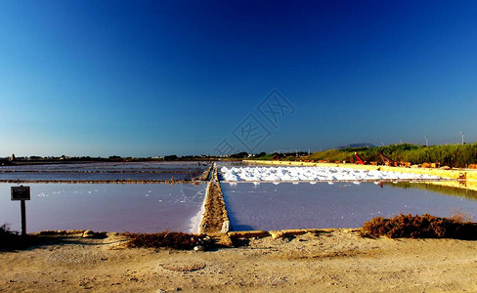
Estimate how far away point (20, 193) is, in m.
4.203
